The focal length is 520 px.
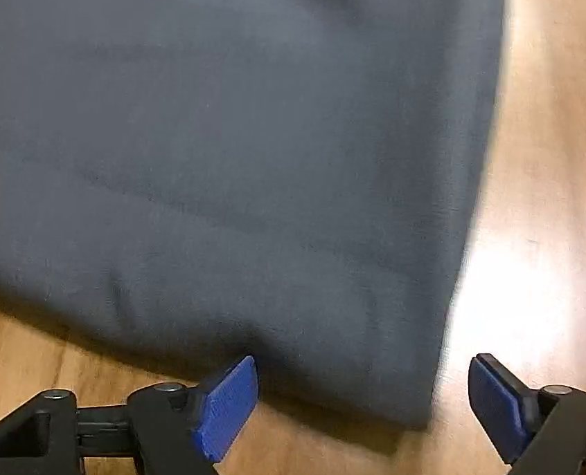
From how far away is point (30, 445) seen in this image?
0.262 feet

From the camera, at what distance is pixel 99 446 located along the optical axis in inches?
3.32

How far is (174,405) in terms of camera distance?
0.093 meters

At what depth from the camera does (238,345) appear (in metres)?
0.168

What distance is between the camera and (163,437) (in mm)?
78
